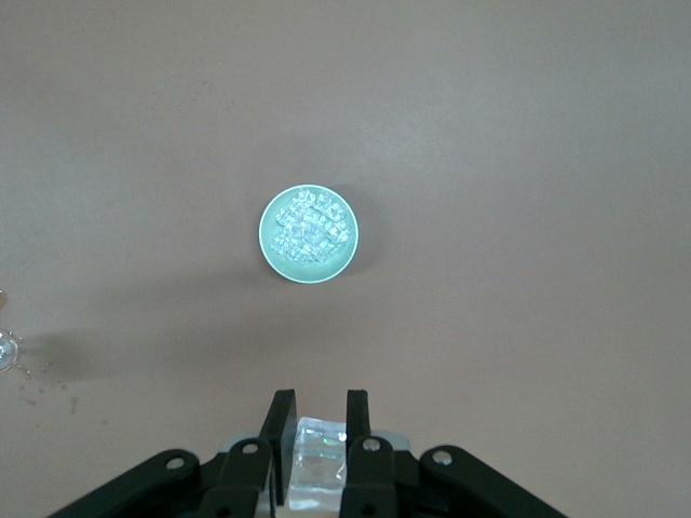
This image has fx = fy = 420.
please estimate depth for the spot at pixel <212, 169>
23.8in.
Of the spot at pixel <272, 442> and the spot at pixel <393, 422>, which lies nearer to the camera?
The spot at pixel <272, 442>.
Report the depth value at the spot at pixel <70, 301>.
24.9in.
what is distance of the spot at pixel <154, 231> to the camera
24.3in.
